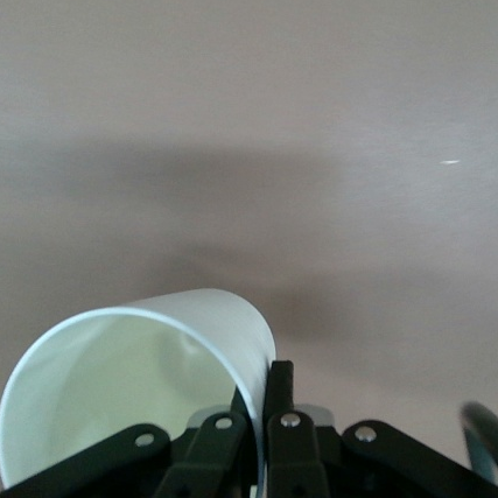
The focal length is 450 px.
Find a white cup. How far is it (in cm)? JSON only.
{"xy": [155, 360], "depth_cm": 19.2}
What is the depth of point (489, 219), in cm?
25.1
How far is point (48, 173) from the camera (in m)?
0.27
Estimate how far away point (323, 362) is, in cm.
26.5
